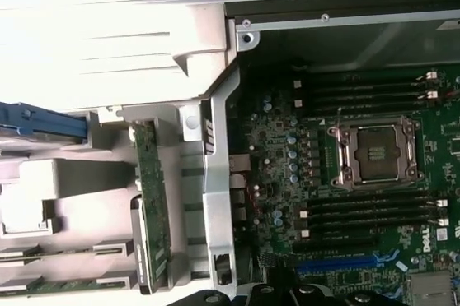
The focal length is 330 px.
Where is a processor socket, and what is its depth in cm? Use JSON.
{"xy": [376, 149], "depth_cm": 35.2}
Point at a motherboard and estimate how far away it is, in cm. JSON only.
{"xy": [368, 187], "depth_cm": 35.4}
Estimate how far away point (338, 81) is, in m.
0.35
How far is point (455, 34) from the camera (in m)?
0.27
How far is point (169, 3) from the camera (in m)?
0.37
